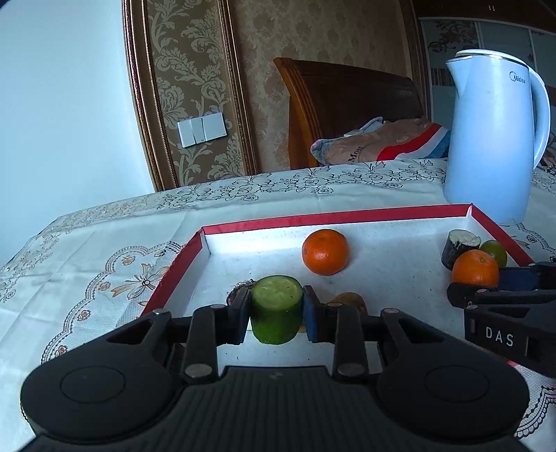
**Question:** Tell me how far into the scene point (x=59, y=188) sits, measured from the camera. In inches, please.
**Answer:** I'd say 24.8 inches.

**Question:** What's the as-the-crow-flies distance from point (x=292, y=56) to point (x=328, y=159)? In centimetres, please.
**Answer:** Estimated: 58.2 centimetres.

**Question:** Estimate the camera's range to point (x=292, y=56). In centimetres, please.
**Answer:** It's 106.3 centimetres away.

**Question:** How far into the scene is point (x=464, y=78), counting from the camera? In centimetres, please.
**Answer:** 22.8 centimetres.

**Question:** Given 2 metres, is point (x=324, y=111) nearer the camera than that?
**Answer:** Yep

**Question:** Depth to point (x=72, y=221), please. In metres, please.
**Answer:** Its depth is about 0.504 metres.

